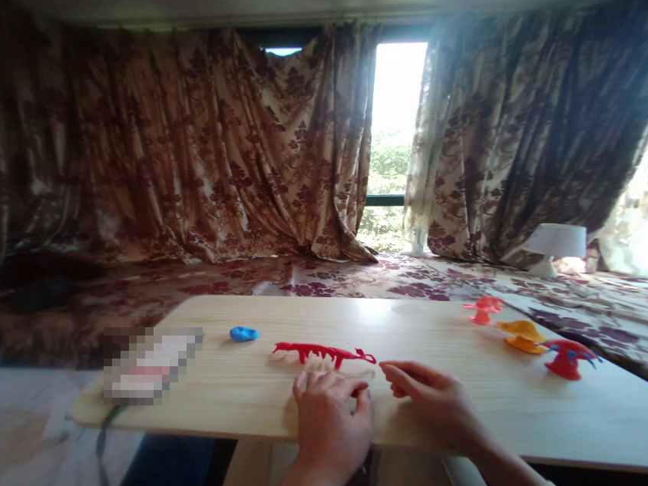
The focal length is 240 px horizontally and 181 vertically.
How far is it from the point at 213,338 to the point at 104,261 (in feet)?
4.69

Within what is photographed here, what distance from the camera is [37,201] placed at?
0.98 meters

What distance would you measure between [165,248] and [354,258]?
124.0cm

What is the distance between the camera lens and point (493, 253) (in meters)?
1.68

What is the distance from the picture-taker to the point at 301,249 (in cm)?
166.2

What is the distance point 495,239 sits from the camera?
5.751 feet

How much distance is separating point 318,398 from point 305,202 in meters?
1.42

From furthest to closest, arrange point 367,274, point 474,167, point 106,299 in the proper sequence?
point 474,167, point 367,274, point 106,299

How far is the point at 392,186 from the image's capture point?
26.537ft

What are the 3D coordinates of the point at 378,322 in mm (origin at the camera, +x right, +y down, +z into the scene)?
(111, 228, 561)

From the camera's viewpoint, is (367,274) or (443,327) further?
(367,274)

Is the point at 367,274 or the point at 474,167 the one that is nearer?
the point at 367,274

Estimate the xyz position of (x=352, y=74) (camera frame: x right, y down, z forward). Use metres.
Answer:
(0.144, -1.230, 1.369)

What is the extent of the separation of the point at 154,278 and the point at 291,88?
1616 millimetres

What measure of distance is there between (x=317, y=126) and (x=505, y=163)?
112.6 cm

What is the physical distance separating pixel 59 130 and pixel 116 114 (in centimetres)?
31.8

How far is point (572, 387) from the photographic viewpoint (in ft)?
1.36

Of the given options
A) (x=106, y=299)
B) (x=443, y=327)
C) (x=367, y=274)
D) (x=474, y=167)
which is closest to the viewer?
(x=443, y=327)

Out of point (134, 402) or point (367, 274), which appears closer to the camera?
point (134, 402)

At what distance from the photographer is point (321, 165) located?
1.45m

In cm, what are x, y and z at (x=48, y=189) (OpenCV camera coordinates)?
(-140.2, -36.7, 101.6)

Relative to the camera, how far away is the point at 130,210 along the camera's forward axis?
1.35 metres

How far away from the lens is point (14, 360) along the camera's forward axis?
677mm
